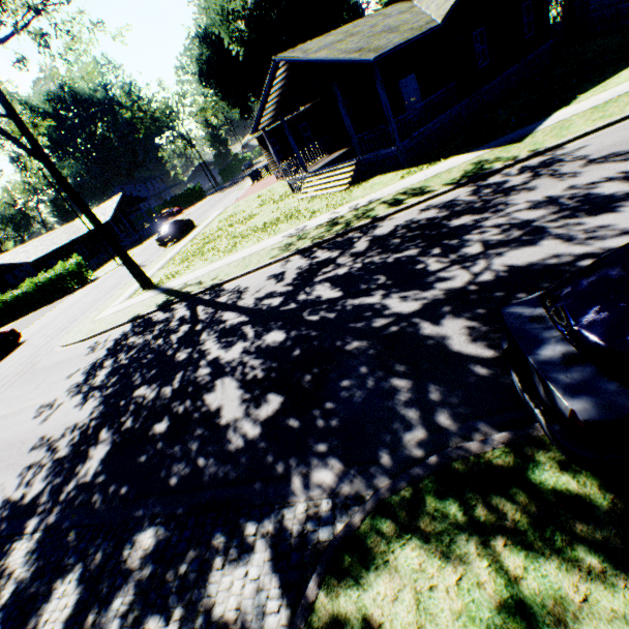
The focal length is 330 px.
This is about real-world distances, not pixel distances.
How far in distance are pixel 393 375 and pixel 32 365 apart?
19.1m

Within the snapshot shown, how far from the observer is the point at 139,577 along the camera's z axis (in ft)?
14.3

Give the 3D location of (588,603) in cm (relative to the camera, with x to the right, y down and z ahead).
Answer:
(204, 216, 250)

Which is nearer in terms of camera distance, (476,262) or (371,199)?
(476,262)

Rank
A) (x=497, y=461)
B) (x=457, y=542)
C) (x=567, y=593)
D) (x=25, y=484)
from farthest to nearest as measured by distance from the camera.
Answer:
(x=25, y=484), (x=497, y=461), (x=457, y=542), (x=567, y=593)

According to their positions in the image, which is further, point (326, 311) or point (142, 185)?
point (142, 185)

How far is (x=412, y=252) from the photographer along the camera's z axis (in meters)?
8.39

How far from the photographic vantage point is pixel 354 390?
5.41m

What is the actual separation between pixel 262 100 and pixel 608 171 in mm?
17124

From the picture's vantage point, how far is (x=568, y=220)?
6577 millimetres

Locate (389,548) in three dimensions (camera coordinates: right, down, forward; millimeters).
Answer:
(753, 2350, 3340)

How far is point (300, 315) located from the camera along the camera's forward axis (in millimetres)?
8334

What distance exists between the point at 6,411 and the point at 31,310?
110ft

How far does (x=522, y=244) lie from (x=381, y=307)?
9.97 feet

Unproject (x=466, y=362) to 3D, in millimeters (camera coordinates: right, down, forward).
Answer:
(2242, 711, 4912)

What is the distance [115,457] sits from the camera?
688cm

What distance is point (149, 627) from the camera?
379 centimetres

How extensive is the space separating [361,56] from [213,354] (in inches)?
499

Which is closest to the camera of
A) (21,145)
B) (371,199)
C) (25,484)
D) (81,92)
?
(25,484)

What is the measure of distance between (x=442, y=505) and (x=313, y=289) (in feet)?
21.4

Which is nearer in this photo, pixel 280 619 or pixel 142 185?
pixel 280 619

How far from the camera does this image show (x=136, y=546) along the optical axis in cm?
480

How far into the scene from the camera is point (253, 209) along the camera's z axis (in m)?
25.7
